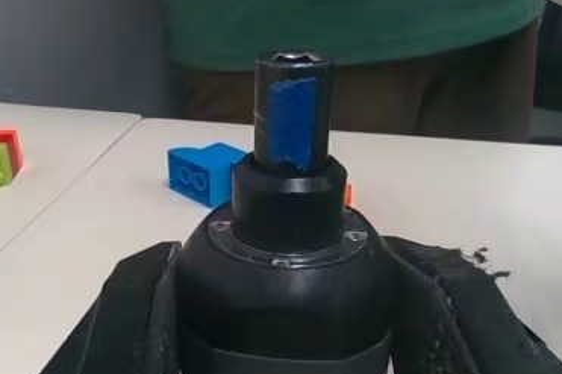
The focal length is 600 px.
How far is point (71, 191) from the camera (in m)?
0.447
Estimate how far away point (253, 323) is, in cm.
7.9
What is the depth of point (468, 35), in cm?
57.8
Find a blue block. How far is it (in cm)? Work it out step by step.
Location: (202, 171)
Opposite edges: (191, 199), (209, 146)
Span in pixels = sqrt((209 - 191)^2 + (199 - 146)^2) = 56 px
True span ≈ 4.0 cm
Distance from the camera = focal length * true span / span in pixels = 600 * 4.0 / 56 = 42.9 cm
